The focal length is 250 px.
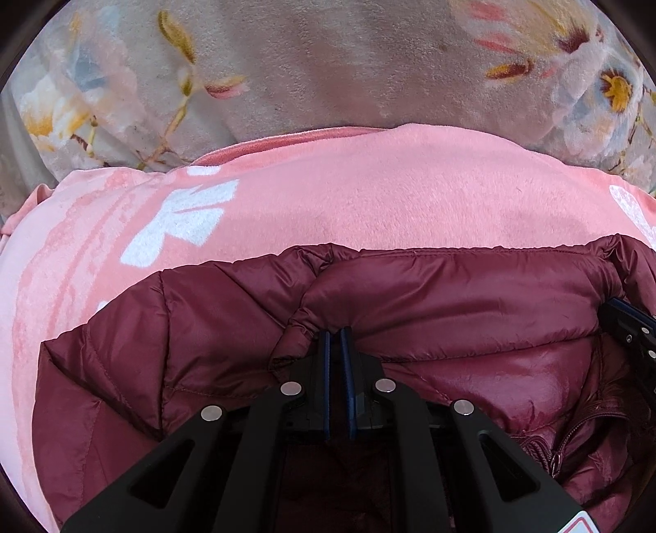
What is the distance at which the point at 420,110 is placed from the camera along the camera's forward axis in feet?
0.639

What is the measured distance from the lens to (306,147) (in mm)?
180

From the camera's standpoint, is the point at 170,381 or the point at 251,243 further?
the point at 251,243

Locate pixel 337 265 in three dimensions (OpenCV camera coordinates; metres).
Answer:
(0.004, -0.004, 0.115)

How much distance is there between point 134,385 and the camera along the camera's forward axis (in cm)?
8.5

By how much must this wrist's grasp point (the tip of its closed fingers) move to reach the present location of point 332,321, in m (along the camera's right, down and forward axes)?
(0.002, -0.014, -0.019)

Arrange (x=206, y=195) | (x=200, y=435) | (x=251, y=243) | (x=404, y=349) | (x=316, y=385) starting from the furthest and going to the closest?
1. (x=206, y=195)
2. (x=251, y=243)
3. (x=404, y=349)
4. (x=316, y=385)
5. (x=200, y=435)

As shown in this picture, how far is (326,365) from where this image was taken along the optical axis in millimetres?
90

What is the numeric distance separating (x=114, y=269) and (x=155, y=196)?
86 millimetres

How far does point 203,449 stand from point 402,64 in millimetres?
262

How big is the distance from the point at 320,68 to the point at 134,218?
0.200 m

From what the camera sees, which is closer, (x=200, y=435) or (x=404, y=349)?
(x=200, y=435)

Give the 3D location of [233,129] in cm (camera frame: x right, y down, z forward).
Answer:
(-9.8, -14.9, 21.7)

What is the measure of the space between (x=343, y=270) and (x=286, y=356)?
1.76 inches

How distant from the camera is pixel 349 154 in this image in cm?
15.8

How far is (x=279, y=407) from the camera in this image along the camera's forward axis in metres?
0.065

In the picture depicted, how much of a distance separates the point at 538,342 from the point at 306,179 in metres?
0.163

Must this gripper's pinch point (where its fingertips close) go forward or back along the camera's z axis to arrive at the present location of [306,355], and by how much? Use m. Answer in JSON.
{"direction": "back", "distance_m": 0.027}

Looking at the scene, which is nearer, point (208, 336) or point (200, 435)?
point (200, 435)

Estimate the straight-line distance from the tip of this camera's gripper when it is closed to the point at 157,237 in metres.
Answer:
0.134

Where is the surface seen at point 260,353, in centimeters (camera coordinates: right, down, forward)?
(-3.0, 3.4, 10.5)

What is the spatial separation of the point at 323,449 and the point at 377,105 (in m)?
0.255

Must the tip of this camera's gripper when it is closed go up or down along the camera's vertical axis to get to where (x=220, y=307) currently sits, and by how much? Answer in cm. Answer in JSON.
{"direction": "up", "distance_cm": 2.0}

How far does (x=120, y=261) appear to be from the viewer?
135 millimetres

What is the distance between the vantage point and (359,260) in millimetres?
114

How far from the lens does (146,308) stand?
108mm

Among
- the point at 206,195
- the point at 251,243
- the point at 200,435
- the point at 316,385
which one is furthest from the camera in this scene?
the point at 206,195
